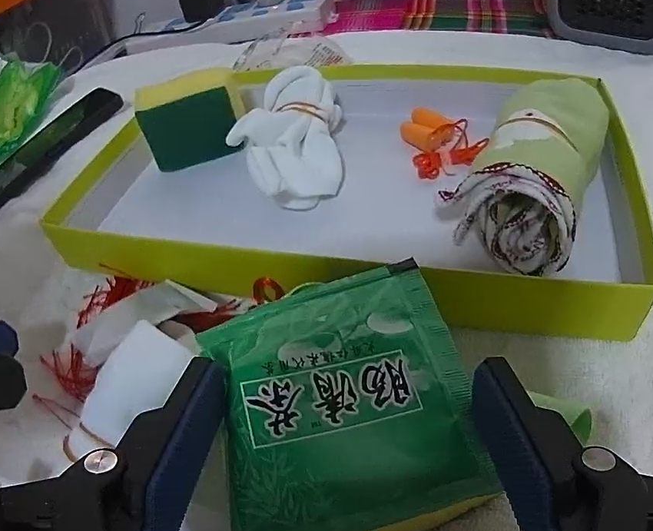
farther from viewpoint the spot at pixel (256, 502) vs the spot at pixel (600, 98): spot at pixel (600, 98)
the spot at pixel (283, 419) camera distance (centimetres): 10.8
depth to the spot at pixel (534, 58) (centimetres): 30.6
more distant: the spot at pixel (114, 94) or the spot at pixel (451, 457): spot at pixel (114, 94)
